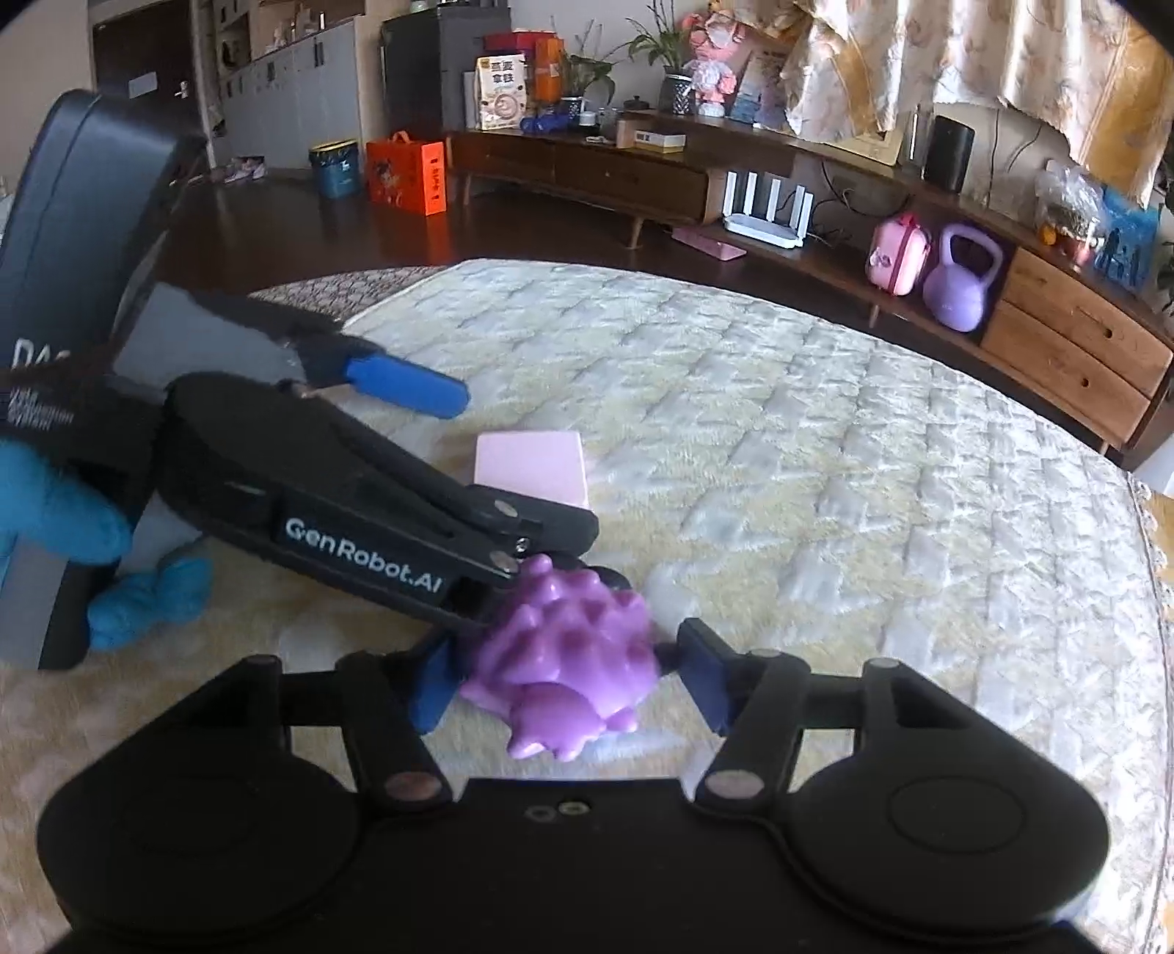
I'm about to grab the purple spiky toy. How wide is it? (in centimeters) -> 4.1 centimetres
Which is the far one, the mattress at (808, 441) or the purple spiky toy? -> The mattress
